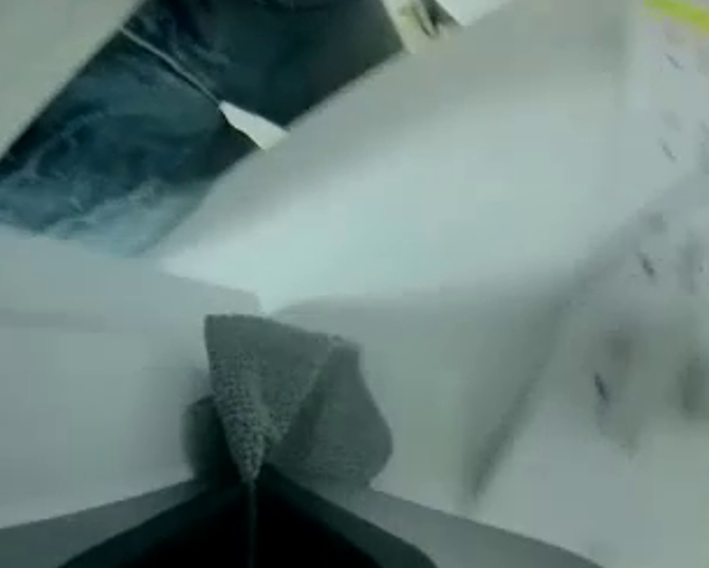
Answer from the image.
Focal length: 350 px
Of the surface at (131, 36) and the surface at (140, 103), the more distant from the viewpoint is the surface at (140, 103).
Depth-wise, the surface at (201, 82) exceeds the surface at (75, 50) by 8 cm.
The distance between the lens and the surface at (124, 233) is 25 cm.
The z-distance from the camera to the surface at (94, 199) is 20 cm.
The surface at (84, 61) is at a depth of 13 cm.
The distance separating the surface at (201, 82) and the surface at (131, 36) is roughly 6 cm.
